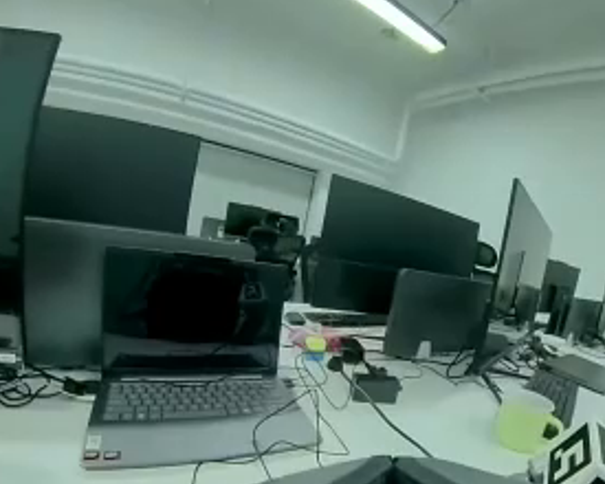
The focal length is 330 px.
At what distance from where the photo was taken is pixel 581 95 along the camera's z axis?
6.862 ft

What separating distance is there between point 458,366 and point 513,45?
318.6 centimetres

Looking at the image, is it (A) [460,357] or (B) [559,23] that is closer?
(A) [460,357]

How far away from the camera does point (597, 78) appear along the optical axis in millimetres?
1907

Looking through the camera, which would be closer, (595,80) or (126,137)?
(126,137)

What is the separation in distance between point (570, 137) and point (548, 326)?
1.754m

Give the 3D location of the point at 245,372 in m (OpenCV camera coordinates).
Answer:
(-0.114, 0.240, 0.602)

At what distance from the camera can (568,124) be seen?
2.159m

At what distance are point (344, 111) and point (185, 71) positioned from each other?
1587mm

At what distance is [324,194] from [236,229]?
127.7cm

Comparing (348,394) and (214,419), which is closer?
(214,419)

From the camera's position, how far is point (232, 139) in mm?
3449

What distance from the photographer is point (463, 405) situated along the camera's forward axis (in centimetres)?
57.5

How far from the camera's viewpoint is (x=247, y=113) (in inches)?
123.56

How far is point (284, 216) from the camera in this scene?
303.7 centimetres

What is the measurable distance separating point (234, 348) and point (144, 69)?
2.994m

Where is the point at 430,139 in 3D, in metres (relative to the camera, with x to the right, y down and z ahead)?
(1.354, -1.173, 3.479)

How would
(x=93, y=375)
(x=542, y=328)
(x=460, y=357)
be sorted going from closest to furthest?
(x=93, y=375)
(x=460, y=357)
(x=542, y=328)

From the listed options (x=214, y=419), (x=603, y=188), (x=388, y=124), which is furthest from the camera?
(x=388, y=124)

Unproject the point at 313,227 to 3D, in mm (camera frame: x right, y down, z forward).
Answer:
(127, -173, 4045)

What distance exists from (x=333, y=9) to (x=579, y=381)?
11.443 feet

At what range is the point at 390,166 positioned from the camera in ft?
12.580

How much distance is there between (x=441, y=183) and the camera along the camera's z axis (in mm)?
3230
